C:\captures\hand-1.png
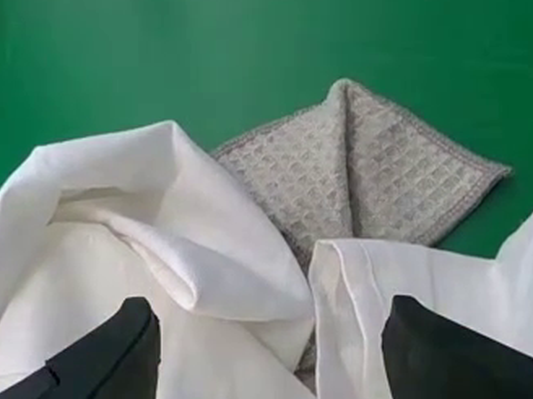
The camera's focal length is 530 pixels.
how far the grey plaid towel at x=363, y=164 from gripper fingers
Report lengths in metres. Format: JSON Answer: {"estimate_m": 0.128}
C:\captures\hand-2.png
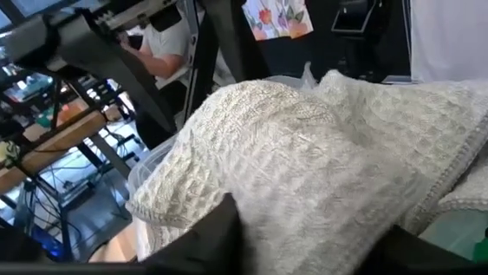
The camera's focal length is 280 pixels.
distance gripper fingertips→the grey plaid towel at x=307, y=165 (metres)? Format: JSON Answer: {"estimate_m": 0.034}
